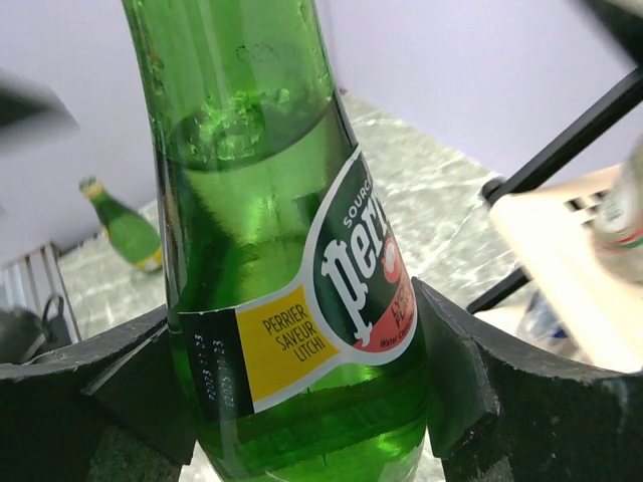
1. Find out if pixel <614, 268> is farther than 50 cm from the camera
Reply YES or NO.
NO
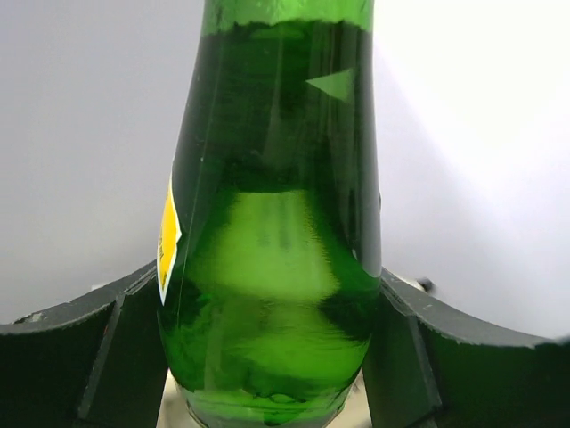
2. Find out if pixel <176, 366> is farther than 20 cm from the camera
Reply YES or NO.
NO
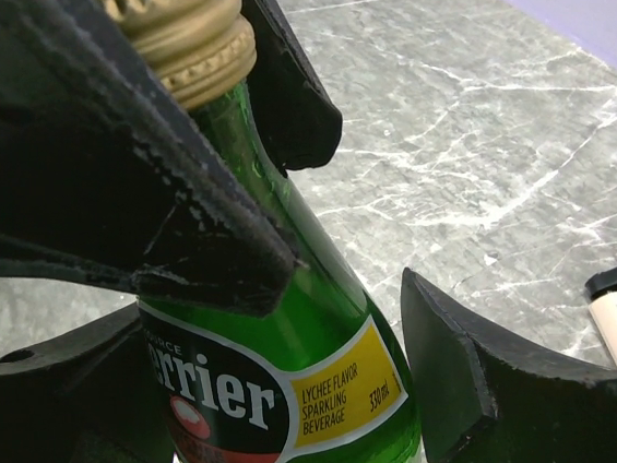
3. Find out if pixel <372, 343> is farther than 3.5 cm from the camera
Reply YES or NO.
YES
